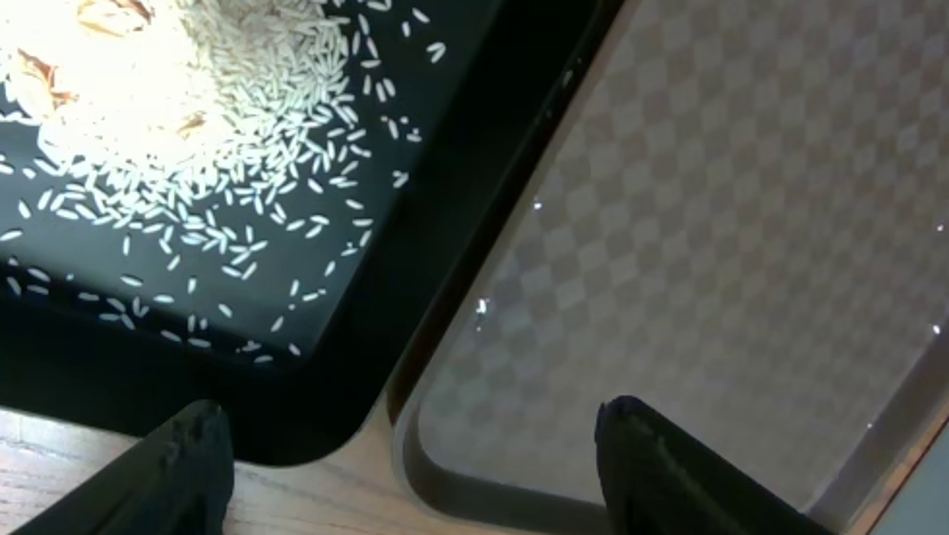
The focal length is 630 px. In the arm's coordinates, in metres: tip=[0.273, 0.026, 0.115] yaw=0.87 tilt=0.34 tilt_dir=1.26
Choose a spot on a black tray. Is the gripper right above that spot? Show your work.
Black tray: pixel (425, 247)
Spot straight below the gripper: (290, 192)
Error right in the image: about 0.041 m
Error up in the image: about -0.016 m
Image right, in the arm's axes = (cos(yaw), sin(yaw)) = (cos(0.87), sin(0.87)) = (0.645, 0.764)
Image up, in the arm's axes = (-sin(yaw), cos(yaw)) = (-0.764, 0.645)
Move = error right * image right + error up * image up = 0.041 * (0.645, 0.764) + (-0.016) * (-0.764, 0.645) = (0.039, 0.021) m
Goal = tip + move = (0.273, 0.026) + (0.039, 0.021) = (0.312, 0.047) m
Distance to move = sqrt(0.039^2 + 0.021^2) = 0.044 m
Lined up (within 0.02 m)? 0.044 >= 0.02, so no
